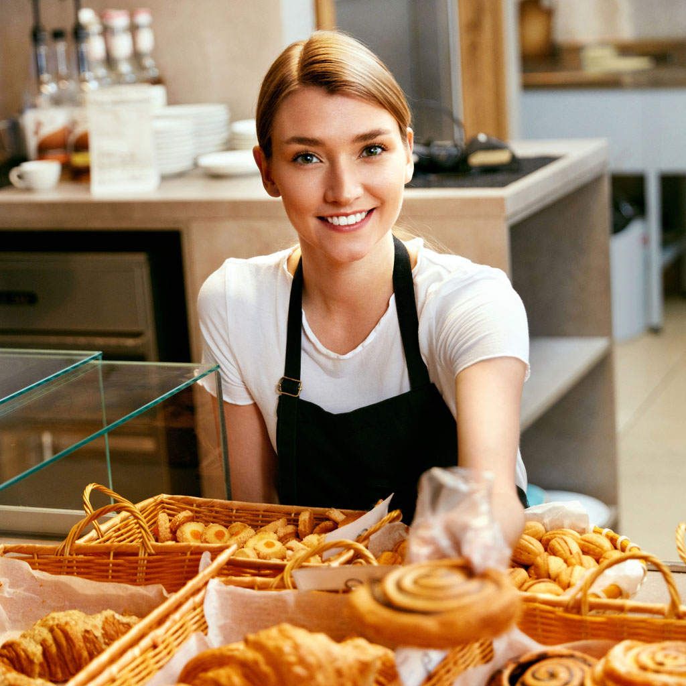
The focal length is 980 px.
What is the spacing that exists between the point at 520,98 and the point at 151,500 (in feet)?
12.3

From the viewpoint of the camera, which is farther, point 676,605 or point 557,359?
point 557,359

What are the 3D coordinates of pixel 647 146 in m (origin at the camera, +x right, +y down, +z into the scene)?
(1.36, -0.88, 4.39)

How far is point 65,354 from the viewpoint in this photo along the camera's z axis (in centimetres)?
121

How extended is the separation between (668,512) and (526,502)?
6.03ft

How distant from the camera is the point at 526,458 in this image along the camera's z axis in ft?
8.96

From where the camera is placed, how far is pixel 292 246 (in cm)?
155

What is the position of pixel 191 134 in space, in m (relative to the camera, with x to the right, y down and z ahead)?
(-0.39, -0.53, 2.50)

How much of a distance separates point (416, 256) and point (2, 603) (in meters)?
0.72

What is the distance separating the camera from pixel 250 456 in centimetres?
149

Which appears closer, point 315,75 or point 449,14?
point 315,75

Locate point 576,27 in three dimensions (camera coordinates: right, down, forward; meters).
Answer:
(1.09, -1.47, 4.57)

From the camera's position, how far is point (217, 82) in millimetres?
2666

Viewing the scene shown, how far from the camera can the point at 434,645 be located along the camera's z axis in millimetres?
599

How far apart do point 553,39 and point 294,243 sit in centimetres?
333

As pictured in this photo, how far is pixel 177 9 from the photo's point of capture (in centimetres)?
264

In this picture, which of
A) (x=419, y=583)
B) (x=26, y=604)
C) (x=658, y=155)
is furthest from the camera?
(x=658, y=155)

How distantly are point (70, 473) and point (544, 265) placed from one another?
1555 mm

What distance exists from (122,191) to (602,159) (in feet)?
3.90

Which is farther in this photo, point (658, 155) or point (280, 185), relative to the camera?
point (658, 155)

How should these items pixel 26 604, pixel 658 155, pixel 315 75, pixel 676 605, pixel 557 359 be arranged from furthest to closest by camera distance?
pixel 658 155 > pixel 557 359 > pixel 315 75 > pixel 26 604 > pixel 676 605

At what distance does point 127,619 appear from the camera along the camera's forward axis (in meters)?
0.91

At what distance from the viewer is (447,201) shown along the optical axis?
195cm
